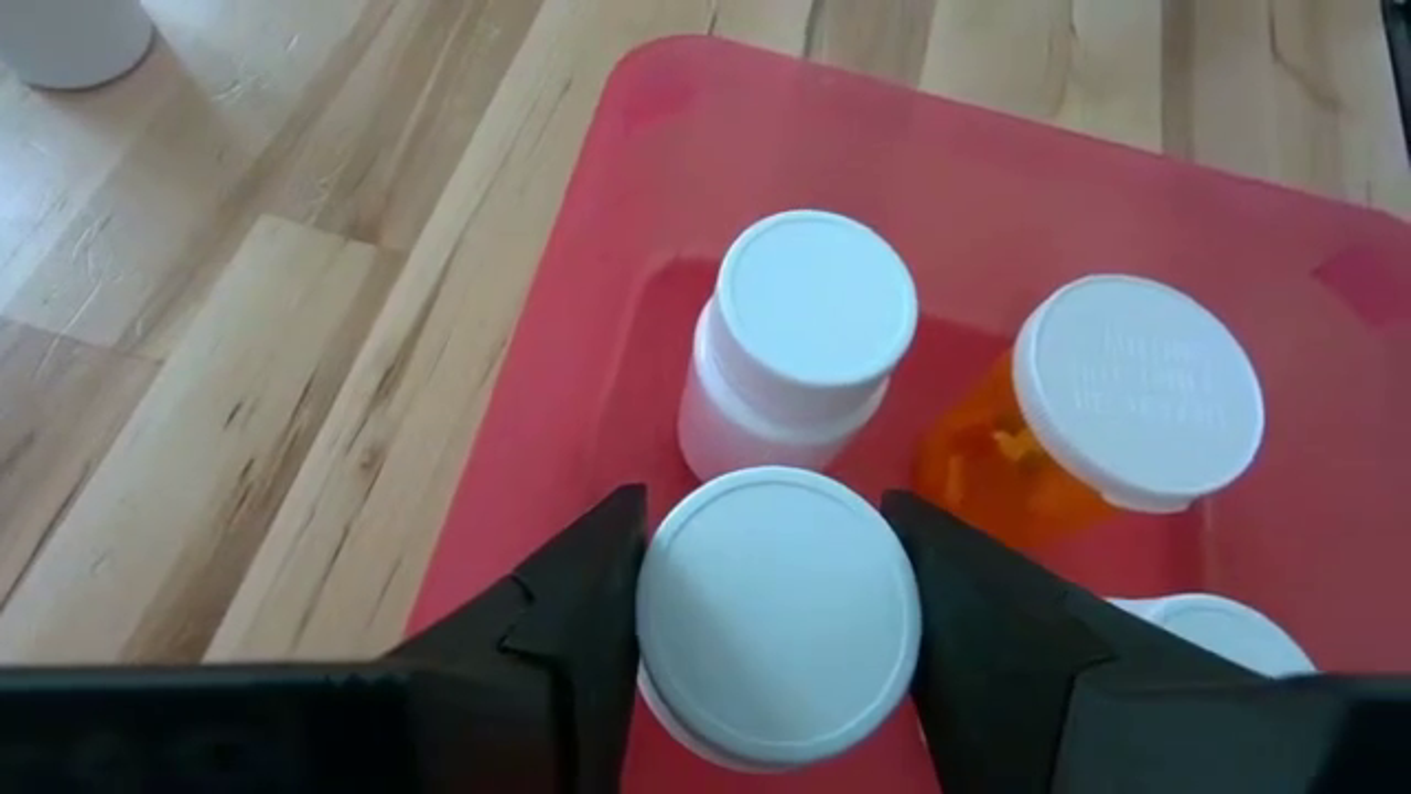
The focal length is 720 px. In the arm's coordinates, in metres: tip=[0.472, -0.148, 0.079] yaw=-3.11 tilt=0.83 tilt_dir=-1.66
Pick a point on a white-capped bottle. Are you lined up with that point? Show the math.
White-capped bottle: at (777, 614)
Going straight down, the gripper lands at: (776, 528)
Gap right in the picture ≈ -0.005 m
Gap up in the picture ≈ -0.016 m
Picture right, in the arm's axes = (cos(yaw), sin(yaw)) = (cos(-3.11), sin(-3.11)) = (-1.000, -0.032)
Picture up, in the arm's axes = (-sin(yaw), cos(yaw)) = (0.032, -1.000)
Move = gap right · picture right + gap up · picture up = -0.005 · (-1.000, -0.032) + (-0.016) · (0.032, -1.000) = (0.004, 0.016) m
Goal = tip + move = (0.472, -0.148) + (0.004, 0.016) = (0.476, -0.132) m
Distance to move = √(0.004² + 0.016²) = 0.016 m
Lined up (within 0.02 m)? 0.016 < 0.02, so yes
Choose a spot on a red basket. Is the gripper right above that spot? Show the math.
Red basket: at (1301, 287)
Going straight down, the gripper lands at: (776, 528)
Gap right in the picture ≈ 0.135 m
Gap up in the picture ≈ 0.070 m
Picture right, in the arm's axes = (cos(yaw), sin(yaw)) = (cos(-3.11), sin(-3.11)) = (-1.000, -0.032)
Picture up, in the arm's axes = (-sin(yaw), cos(yaw)) = (0.032, -1.000)
Move = gap right · picture right + gap up · picture up = 0.135 · (-1.000, -0.032) + 0.070 · (0.032, -1.000) = (-0.133, -0.074) m
Goal = tip + move = (0.472, -0.148) + (-0.133, -0.074) = (0.339, -0.222) m
Distance to move = √((-0.133)² + (-0.074)²) = 0.152 m
Lined up (within 0.02 m)? 0.152 ≥ 0.02, so no
